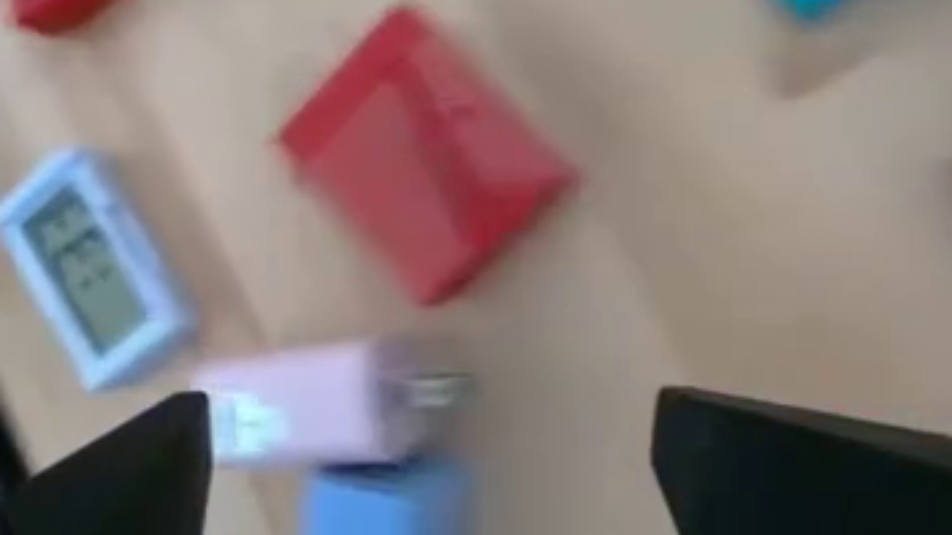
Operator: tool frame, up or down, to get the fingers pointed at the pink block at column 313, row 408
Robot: Down.
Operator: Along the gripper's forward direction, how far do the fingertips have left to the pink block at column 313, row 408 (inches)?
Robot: 3.0 inches.
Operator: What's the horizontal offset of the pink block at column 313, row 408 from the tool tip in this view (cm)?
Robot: Left by 2.1 centimeters.
